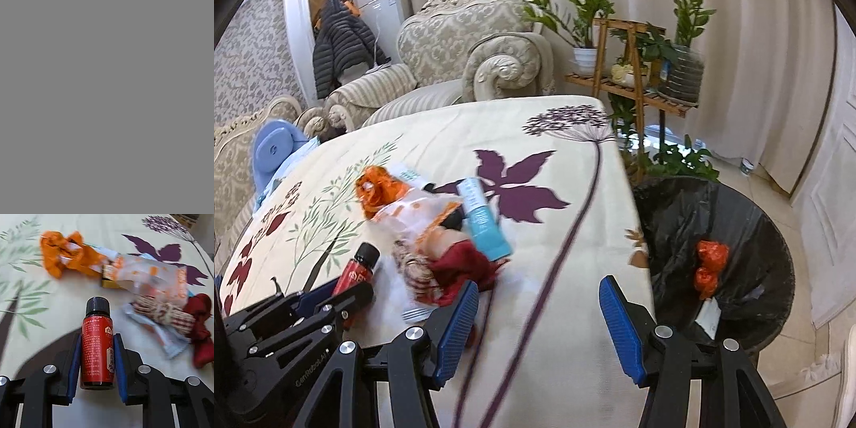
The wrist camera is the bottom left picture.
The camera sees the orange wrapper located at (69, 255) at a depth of 6.3 inches.
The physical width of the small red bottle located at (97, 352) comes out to 0.9 inches.
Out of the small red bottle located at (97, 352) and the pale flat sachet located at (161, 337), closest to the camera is the small red bottle.
